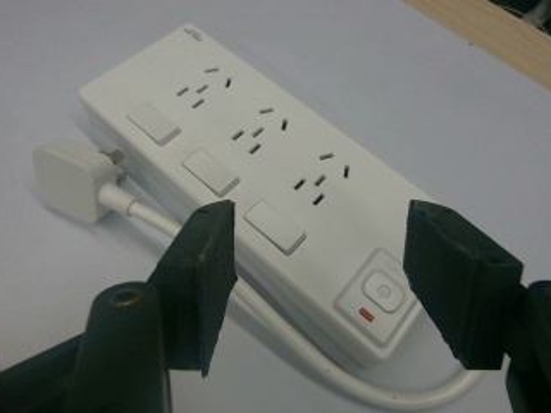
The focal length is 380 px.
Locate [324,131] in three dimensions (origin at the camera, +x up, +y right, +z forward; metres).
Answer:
(0.042, 0.028, 0.210)

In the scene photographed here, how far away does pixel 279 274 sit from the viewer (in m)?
0.17

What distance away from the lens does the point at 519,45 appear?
0.31 metres

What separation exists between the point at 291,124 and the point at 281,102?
0.02 m

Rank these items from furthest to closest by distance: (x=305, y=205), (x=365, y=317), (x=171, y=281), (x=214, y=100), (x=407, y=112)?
(x=407, y=112) → (x=214, y=100) → (x=305, y=205) → (x=365, y=317) → (x=171, y=281)

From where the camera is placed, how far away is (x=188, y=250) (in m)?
0.08

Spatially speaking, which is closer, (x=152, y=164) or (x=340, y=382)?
(x=340, y=382)

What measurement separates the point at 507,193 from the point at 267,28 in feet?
0.67

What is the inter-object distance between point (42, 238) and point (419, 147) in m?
0.23

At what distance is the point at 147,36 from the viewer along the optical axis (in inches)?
10.58

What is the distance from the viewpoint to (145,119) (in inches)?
8.10

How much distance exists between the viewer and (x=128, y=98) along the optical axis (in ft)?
0.70

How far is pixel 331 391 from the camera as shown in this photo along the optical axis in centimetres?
17.3

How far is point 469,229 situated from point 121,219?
17.6cm

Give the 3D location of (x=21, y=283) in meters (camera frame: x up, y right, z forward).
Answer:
(-0.038, -0.125, 0.187)

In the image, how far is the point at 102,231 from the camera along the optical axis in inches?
7.94

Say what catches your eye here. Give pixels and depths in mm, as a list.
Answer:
- power button (379, 293): 167 mm
- strip (267, 164): 197 mm

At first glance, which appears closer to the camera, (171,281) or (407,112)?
(171,281)
